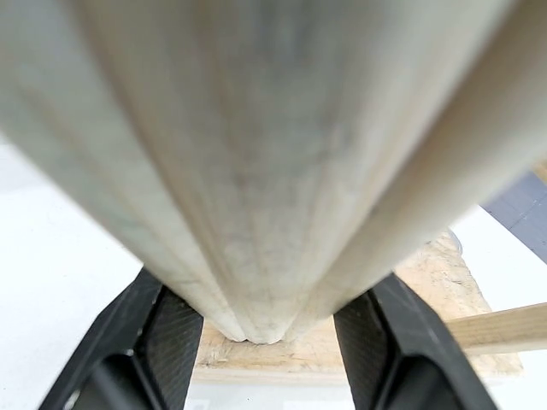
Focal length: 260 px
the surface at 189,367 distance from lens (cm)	7.5
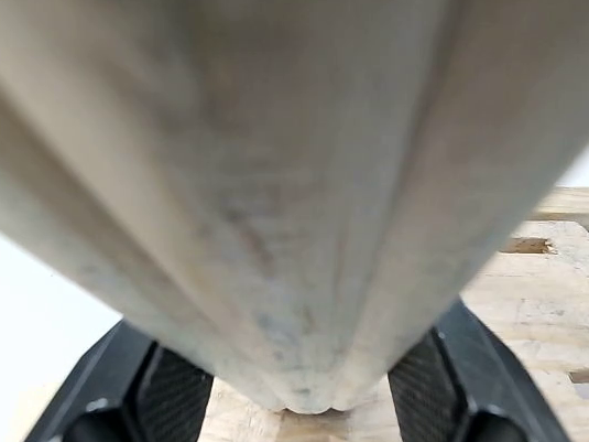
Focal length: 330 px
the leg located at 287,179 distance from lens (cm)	3.6
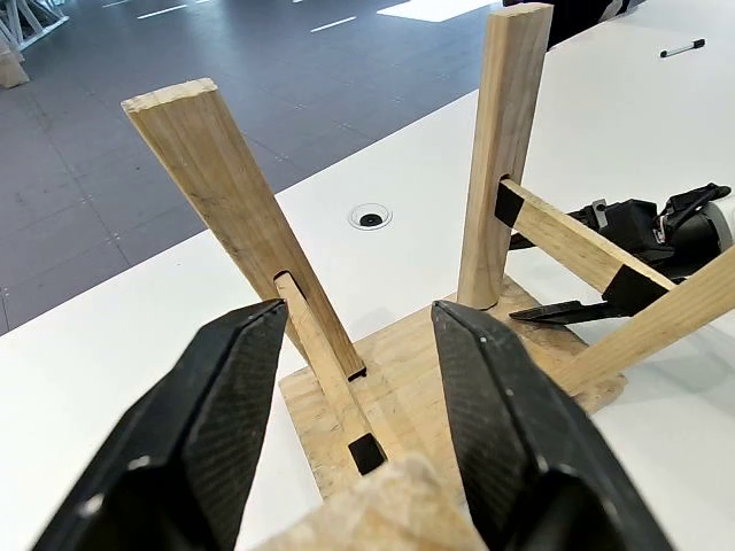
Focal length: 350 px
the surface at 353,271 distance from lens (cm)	40.2
